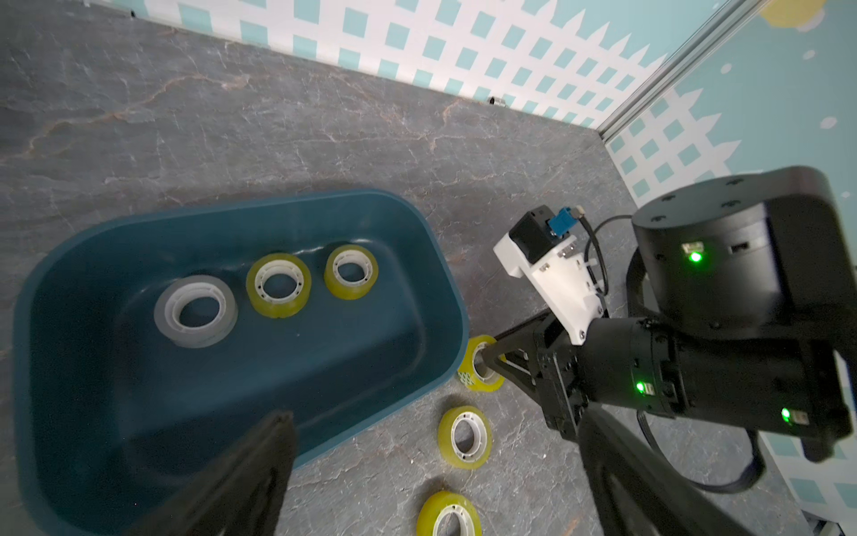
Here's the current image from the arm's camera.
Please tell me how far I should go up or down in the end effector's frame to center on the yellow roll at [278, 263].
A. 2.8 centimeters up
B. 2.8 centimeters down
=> B
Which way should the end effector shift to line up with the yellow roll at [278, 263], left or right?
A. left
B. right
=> A
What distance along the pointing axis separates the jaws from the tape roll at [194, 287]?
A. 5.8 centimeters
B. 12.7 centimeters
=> B
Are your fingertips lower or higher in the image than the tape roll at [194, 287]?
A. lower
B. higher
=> A
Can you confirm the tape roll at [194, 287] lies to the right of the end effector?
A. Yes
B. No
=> B
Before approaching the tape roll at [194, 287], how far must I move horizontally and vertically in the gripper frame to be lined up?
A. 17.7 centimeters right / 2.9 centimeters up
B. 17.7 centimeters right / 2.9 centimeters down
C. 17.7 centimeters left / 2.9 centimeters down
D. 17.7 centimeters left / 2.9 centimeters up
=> C
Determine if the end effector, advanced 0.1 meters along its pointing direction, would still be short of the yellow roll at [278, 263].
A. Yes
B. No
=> A
